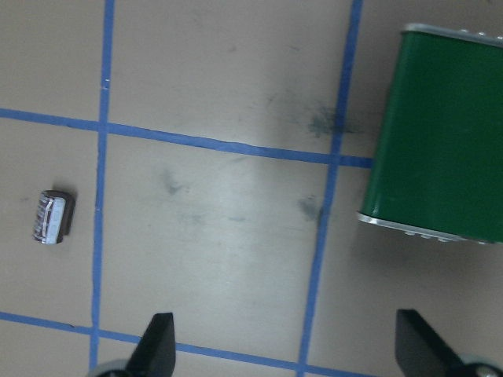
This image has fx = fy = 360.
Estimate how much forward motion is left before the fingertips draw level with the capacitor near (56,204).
0.215 m

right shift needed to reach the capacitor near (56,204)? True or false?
False

